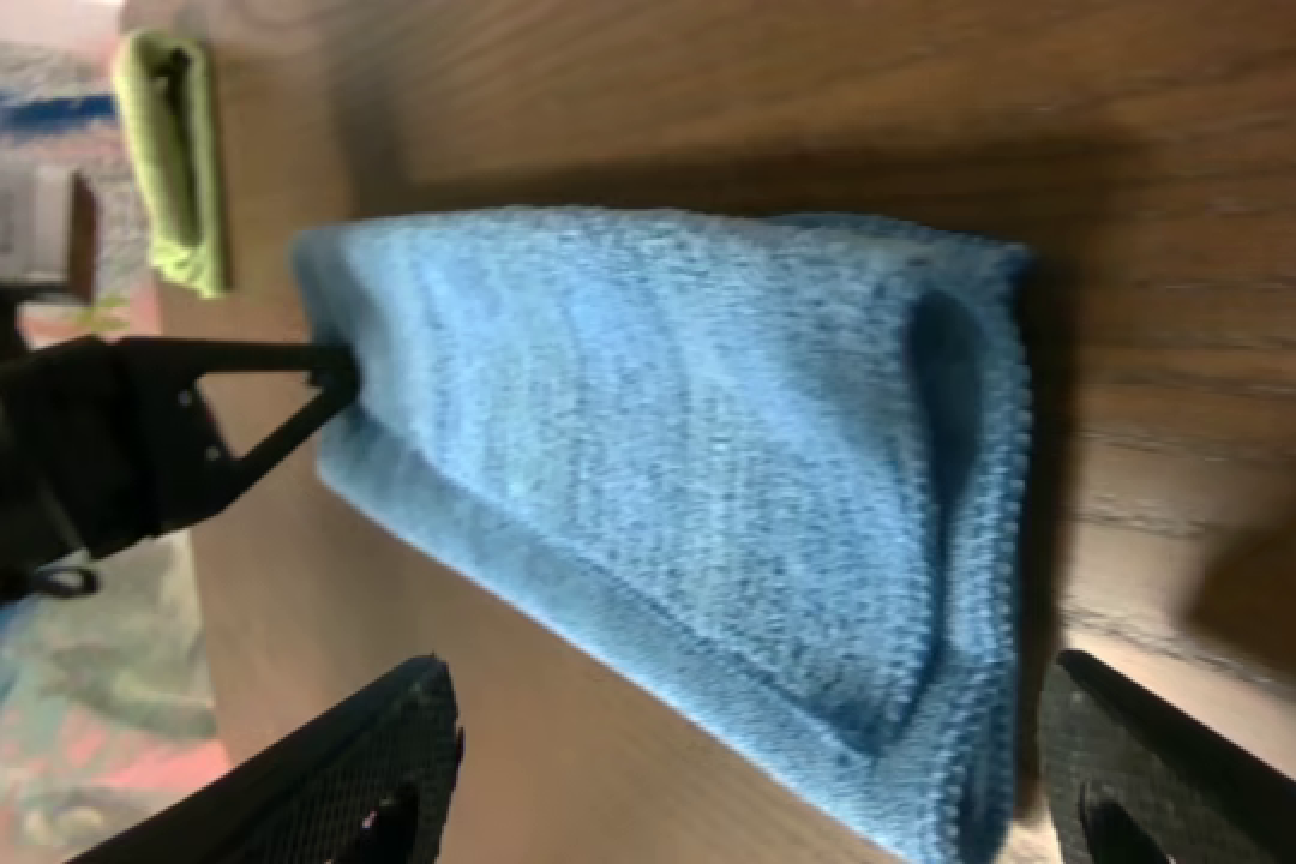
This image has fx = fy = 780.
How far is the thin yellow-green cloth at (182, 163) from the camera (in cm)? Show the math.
True size ≈ 5.0 cm
Endpoints: (132, 167), (213, 161)
Apparent size = √((213 - 132)² + (167 - 161)²) = 81 px
Distance = focal length × true size / apparent size = 780 × 5.0 / 81 = 48.1 cm
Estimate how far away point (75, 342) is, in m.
0.245
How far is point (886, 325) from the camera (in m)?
0.105
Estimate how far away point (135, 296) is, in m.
1.001
